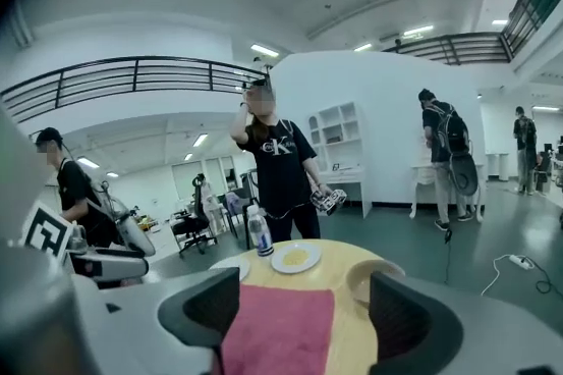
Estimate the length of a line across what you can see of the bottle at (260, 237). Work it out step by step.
Real size ≈ 16.7 cm
Endpoints: (250, 206), (267, 255)
Size in the image = √((267 − 250)² + (255 − 206)²) = 52 px
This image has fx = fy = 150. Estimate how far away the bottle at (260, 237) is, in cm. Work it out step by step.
Distance = focal length × real size / size in the image = 150 × 16.7 / 52 = 48.2 cm
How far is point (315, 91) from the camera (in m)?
2.66
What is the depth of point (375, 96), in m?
2.12
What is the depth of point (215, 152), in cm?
498.7
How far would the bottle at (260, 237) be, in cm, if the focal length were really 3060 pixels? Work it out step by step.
Distance = focal length × real size / size in the image = 3060 × 16.7 / 52 = 982.7 cm
